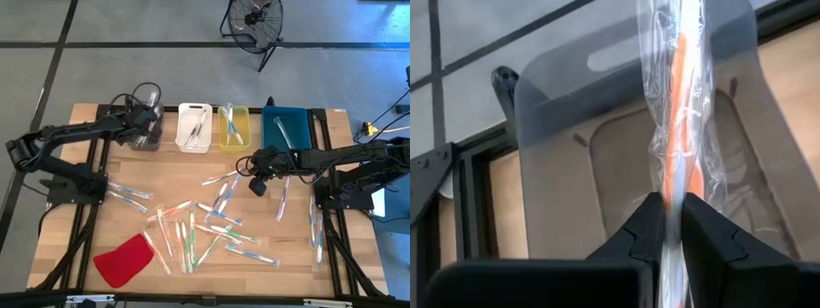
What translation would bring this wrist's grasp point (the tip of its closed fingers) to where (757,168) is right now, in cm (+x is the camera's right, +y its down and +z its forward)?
(7.8, -1.0, 7.6)

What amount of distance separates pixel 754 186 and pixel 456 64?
1.86 metres

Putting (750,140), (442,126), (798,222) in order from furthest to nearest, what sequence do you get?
(442,126) → (750,140) → (798,222)

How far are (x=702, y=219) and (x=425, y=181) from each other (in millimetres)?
250

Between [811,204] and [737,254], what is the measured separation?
0.484 ft

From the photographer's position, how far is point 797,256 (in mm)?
160

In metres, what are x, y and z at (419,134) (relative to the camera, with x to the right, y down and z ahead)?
(-1.034, -0.107, 1.580)

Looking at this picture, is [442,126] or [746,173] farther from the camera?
[442,126]

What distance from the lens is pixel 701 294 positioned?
72 mm

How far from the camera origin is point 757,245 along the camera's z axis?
0.06 meters

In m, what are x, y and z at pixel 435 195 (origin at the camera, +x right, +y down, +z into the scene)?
(-0.150, 0.035, 0.247)

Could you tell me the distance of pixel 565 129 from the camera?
24.3cm

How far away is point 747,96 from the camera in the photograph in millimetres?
203

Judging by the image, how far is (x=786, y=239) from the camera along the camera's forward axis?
164mm

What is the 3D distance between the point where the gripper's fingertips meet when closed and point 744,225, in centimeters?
9.8

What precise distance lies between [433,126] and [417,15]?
0.92 meters

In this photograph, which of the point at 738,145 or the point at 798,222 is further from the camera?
the point at 738,145

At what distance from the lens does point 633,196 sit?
20.8 cm

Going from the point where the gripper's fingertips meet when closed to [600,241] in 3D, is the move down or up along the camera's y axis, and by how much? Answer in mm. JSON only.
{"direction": "down", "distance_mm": 44}

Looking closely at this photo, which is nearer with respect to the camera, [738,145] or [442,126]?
[738,145]

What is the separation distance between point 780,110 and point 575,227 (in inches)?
6.99

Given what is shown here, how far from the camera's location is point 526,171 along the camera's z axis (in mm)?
246

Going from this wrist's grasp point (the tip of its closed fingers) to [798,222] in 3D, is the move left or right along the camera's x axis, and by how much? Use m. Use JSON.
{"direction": "right", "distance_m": 0.097}

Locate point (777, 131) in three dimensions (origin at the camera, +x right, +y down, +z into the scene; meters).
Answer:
(0.116, -0.016, 0.188)

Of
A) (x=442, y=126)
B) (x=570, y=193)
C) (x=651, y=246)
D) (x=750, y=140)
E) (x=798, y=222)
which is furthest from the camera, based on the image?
(x=442, y=126)

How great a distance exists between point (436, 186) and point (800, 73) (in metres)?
0.30

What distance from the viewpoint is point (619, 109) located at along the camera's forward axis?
0.764ft
